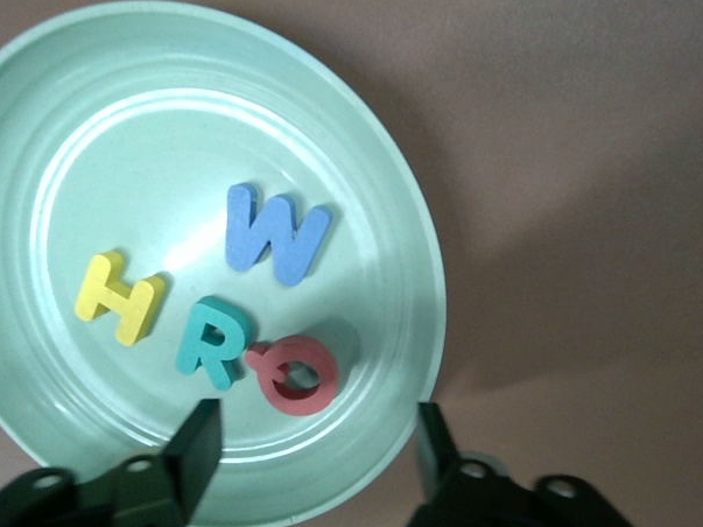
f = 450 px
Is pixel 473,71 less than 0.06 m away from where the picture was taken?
no
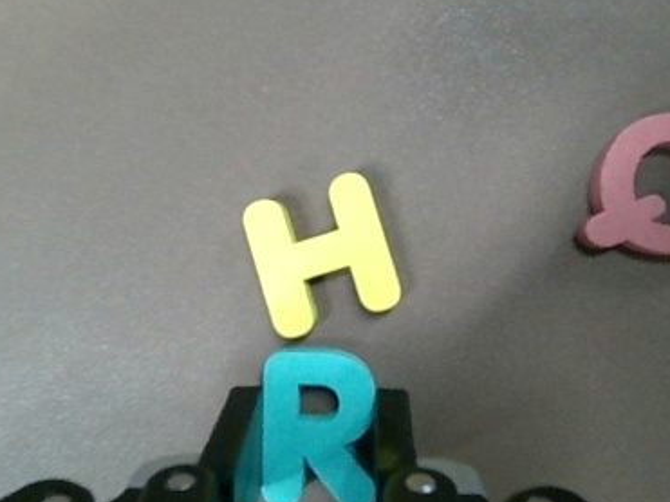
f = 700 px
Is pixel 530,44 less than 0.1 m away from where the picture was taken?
no
